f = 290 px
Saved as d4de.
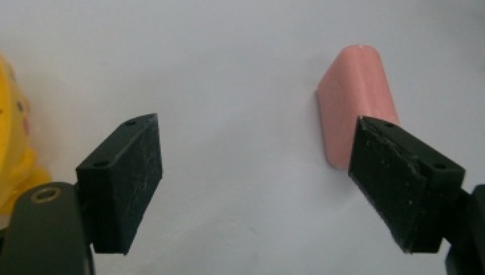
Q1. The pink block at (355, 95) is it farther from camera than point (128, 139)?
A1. yes

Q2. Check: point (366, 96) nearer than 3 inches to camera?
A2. no

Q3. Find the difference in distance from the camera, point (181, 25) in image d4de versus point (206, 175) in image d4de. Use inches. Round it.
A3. 2 inches

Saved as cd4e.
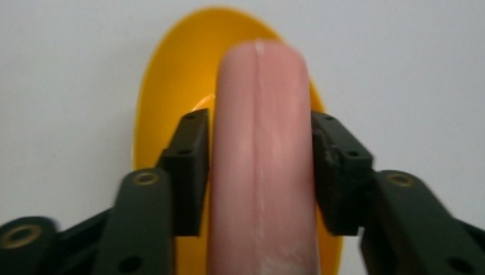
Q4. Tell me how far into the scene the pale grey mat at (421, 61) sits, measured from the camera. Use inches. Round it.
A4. 8 inches

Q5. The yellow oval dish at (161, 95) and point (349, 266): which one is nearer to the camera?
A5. the yellow oval dish at (161, 95)

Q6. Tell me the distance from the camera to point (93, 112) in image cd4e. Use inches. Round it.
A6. 6 inches

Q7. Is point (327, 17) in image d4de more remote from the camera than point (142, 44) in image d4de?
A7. yes

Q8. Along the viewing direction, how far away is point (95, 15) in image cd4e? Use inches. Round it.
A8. 7 inches

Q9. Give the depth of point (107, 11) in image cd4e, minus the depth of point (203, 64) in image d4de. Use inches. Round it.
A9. -2 inches

